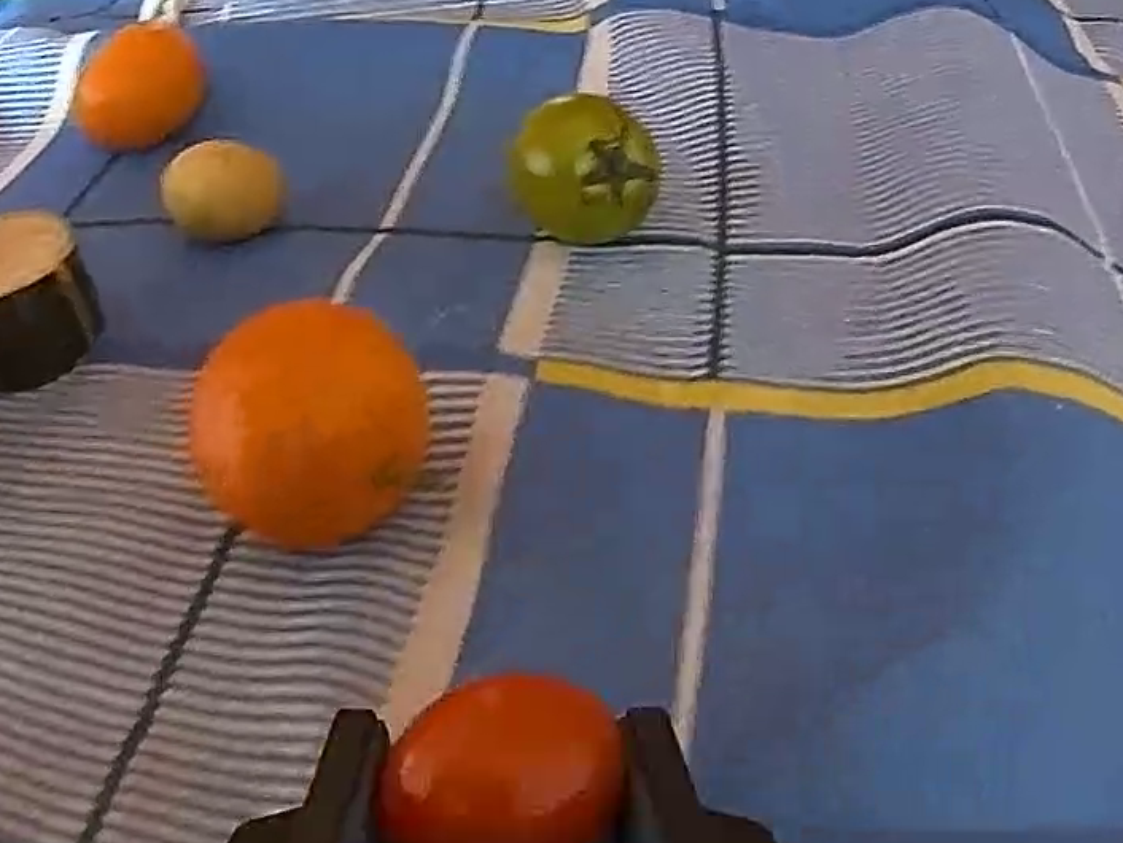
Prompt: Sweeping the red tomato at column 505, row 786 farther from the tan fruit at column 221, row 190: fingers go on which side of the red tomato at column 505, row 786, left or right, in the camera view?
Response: Left

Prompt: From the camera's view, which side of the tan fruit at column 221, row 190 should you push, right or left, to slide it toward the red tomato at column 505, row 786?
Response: Left

